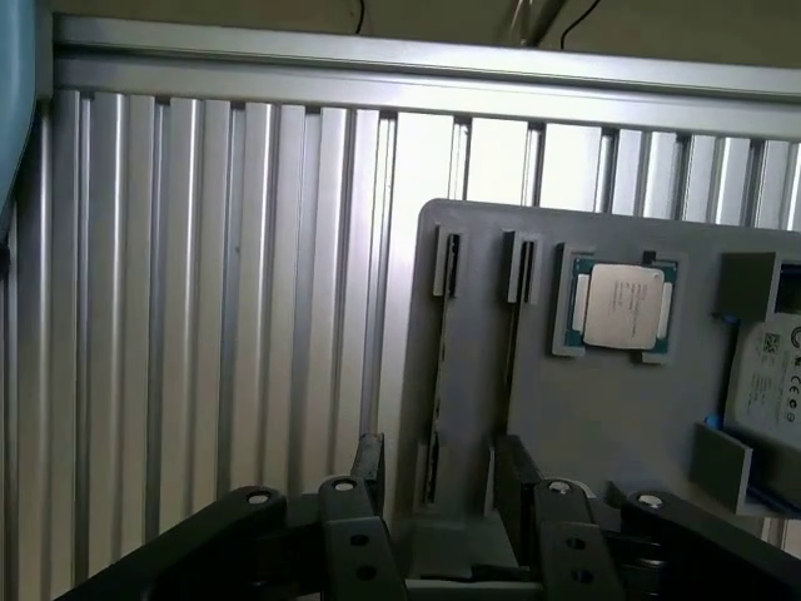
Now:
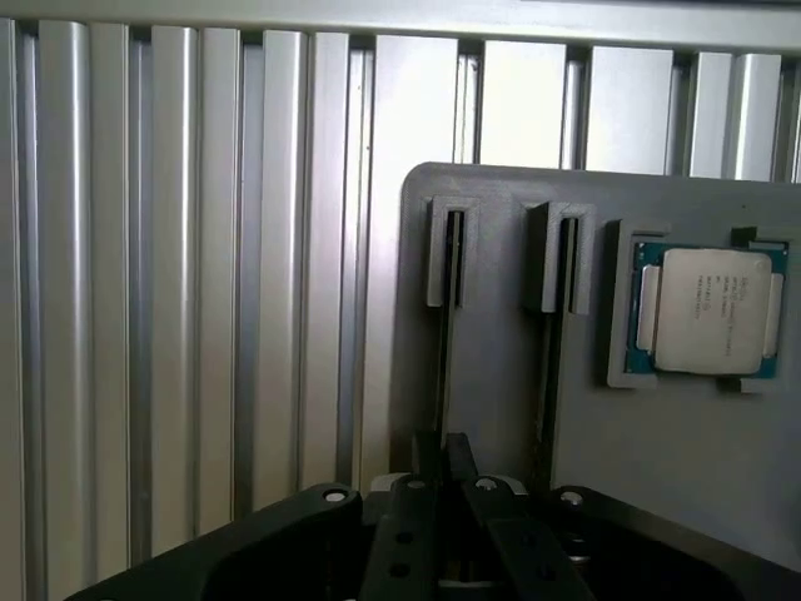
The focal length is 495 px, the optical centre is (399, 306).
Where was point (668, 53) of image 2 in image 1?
[598, 128]
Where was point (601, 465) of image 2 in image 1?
[549, 412]
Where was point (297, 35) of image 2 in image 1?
[344, 111]
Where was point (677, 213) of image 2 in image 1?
[603, 238]
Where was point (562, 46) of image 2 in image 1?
[525, 123]
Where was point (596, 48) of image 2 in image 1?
[548, 124]
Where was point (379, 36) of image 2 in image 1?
[400, 113]
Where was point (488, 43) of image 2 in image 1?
[474, 119]
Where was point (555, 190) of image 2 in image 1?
[522, 220]
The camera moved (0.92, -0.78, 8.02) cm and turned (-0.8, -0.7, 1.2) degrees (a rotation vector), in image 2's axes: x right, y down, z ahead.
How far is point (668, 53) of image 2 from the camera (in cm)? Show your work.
In image 1: (598, 128)
Lens distortion: small
With the camera's turn undone = (598, 128) rotated by (0.8, 0.7, -1.2) degrees = (602, 115)
Disparity in x = 602 - 668 = -66 px
Pixels from centre = 602 - 399 = 203 px
Depth = (focal length * move right - pixels from centre * move ahead) / disparity = (495 * 0.92 - 203 * 8.02) / (-66) = (455.4 - 1628.06) / (-66) = -1172.66 / (-66) = 17.8 cm
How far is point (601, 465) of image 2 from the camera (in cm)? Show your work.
In image 1: (549, 412)
Lens distortion: small
With the camera's turn undone = (549, 412) rotated by (0.8, 0.7, -1.2) degrees = (557, 402)
Disparity in y = 402 - 465 = -63 px
Pixels from centre = 402 - 306 = 96 px
Depth = (focal length * move down - pixels from centre * move ahead) / disparity = (495 * (-0.78) - 96 * 8.02) / (-63) = (-386.1 - 769.92) / (-63) = -1156.02 / (-63) = 18.3 cm
